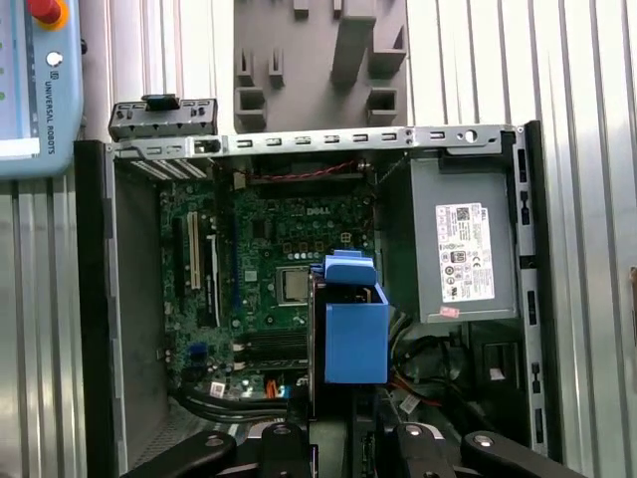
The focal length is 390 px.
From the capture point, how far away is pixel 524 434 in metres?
0.313

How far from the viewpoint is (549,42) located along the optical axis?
1.595ft

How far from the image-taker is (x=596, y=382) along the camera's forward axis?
476 mm

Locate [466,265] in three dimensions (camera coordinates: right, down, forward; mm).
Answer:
(118, 17, 314)

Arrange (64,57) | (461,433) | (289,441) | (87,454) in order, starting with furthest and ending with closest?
(64,57), (461,433), (87,454), (289,441)

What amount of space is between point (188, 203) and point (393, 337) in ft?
0.904

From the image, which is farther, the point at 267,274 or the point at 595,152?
the point at 595,152

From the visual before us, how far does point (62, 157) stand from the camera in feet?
1.383

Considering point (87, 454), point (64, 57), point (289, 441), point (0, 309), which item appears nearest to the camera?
point (289, 441)

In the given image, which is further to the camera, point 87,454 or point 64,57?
point 64,57

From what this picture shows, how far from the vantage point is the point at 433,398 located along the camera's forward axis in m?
0.414

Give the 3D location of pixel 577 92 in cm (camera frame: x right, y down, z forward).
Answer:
(32.2, -18.9, 48.5)

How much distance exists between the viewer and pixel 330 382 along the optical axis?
120 mm

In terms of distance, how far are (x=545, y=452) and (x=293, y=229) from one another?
31.0cm

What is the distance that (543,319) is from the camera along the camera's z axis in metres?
0.303

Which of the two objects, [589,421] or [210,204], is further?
[589,421]

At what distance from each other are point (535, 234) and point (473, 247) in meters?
0.048

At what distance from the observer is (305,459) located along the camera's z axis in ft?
0.316

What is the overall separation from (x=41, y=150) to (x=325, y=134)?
330mm

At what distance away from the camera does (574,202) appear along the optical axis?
0.480 metres

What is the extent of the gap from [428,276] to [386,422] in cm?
20.5

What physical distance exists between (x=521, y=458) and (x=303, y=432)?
0.189ft

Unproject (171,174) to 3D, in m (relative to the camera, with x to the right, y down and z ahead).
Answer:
(-0.155, -0.073, 0.413)
